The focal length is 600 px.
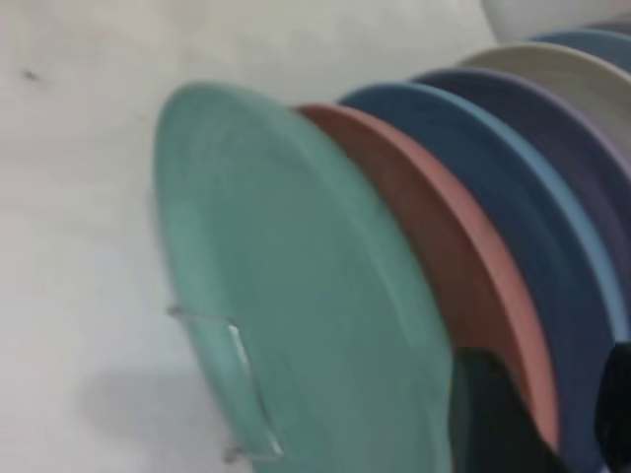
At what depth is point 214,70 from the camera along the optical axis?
37.5 cm

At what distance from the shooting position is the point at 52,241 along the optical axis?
0.32 m

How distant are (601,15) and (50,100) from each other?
44.6 centimetres

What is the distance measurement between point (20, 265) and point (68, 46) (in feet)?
0.42

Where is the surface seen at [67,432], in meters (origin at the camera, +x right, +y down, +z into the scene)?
(-0.123, 0.097, 0.308)

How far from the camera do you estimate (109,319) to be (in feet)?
1.07

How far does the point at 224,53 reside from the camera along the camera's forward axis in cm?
37.9

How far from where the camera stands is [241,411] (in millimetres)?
331

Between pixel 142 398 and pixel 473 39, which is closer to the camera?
pixel 142 398

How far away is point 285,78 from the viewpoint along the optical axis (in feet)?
1.29

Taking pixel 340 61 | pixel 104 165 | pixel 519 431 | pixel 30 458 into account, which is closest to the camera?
pixel 519 431

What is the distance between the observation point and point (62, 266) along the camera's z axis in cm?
32.2

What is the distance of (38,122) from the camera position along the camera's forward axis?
1.084ft

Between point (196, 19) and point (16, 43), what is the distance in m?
0.10

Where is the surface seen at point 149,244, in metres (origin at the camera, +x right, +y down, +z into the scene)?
(-0.091, 0.002, 0.340)

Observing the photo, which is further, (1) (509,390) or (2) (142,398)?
(2) (142,398)

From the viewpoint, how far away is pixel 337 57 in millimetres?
411

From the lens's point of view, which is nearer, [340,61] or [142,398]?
[142,398]

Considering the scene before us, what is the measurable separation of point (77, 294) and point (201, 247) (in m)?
0.07

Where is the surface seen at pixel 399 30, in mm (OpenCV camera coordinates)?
(65, -153, 435)

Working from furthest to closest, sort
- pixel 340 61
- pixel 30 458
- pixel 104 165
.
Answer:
pixel 340 61
pixel 104 165
pixel 30 458

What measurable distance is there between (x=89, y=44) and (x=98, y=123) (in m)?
0.05
